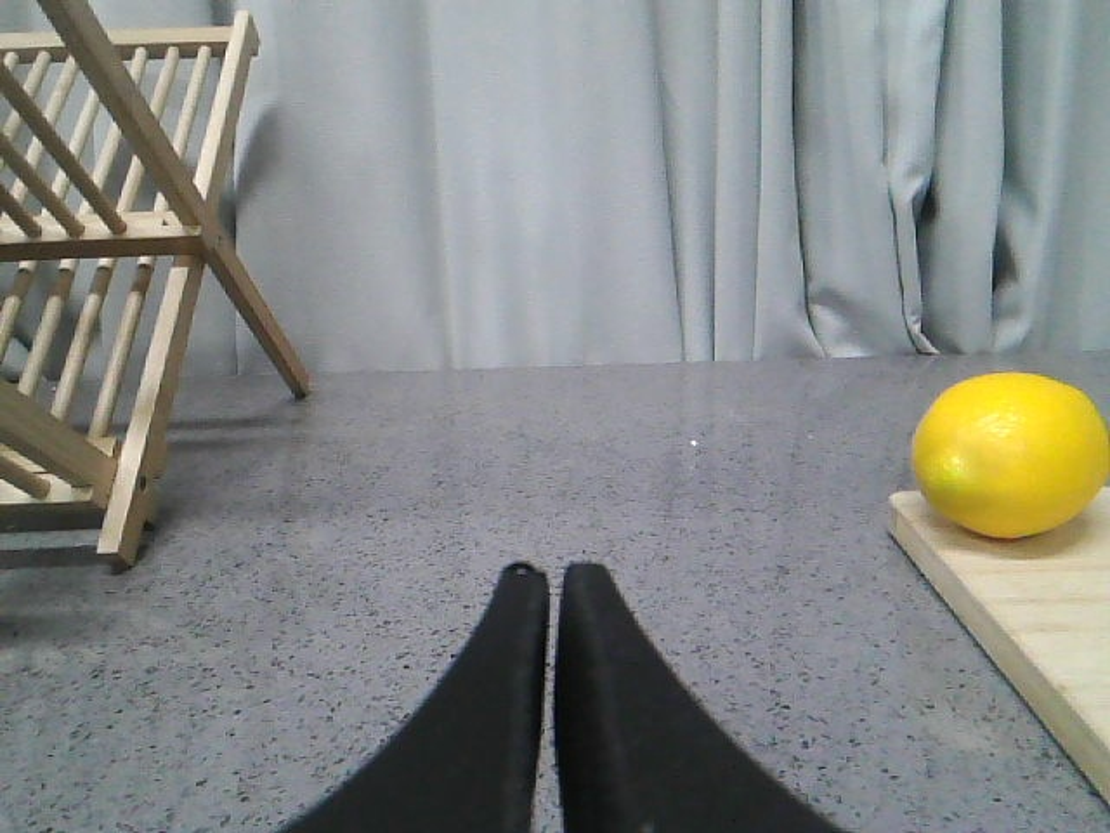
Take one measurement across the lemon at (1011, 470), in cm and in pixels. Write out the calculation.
Real span: about 6.6 cm
Endpoints: (1011, 372), (1011, 537)
Span in the image = 537 - 372 = 165 px
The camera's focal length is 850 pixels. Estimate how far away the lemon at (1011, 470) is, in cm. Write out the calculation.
Distance from the camera = focal length * real span / span in the image = 850 * 6.6 / 165 = 34.0 cm
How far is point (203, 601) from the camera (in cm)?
36.3
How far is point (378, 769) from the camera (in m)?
0.064
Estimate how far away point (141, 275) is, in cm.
47.8
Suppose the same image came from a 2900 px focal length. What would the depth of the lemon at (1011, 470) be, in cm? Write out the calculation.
Distance from the camera = focal length * real span / span in the image = 2900 * 6.6 / 165 = 116.0 cm
